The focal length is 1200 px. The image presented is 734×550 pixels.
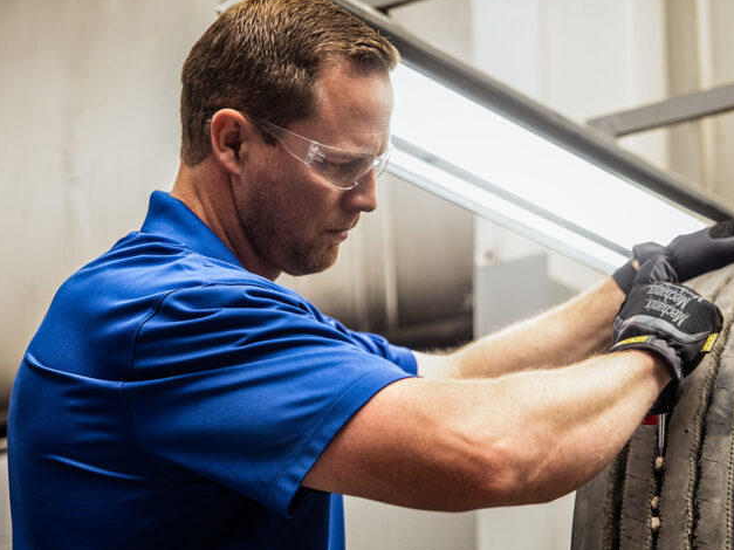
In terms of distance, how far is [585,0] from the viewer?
3.15 meters

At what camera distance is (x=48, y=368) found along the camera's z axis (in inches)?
53.5

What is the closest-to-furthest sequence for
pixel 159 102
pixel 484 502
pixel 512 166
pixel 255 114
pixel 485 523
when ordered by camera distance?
pixel 484 502, pixel 255 114, pixel 512 166, pixel 485 523, pixel 159 102

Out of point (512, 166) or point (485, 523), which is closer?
point (512, 166)

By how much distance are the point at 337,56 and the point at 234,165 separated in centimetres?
19

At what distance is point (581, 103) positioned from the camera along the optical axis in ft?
9.82

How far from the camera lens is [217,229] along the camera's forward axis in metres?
1.59

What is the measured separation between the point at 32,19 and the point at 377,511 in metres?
2.33

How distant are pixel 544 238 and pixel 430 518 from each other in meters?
1.19

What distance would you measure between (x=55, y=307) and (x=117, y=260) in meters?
0.09

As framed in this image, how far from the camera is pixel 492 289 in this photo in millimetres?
2919

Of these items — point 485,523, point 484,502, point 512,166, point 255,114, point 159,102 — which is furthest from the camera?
point 159,102

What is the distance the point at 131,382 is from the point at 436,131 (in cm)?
75

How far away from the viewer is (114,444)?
1.32m

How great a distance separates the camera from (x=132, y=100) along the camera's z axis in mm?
4115

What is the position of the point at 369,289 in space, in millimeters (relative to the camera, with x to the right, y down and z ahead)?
(7, 43, 3479)

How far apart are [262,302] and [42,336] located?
0.30 meters

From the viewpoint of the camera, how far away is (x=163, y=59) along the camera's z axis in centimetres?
411

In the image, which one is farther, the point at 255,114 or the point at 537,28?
the point at 537,28

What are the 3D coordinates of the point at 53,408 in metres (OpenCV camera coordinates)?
(-0.35, 0.15, 1.34)

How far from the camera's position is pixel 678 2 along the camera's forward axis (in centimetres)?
332

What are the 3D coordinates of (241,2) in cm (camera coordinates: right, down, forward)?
(-16, -36, 160)

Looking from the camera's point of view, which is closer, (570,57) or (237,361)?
(237,361)
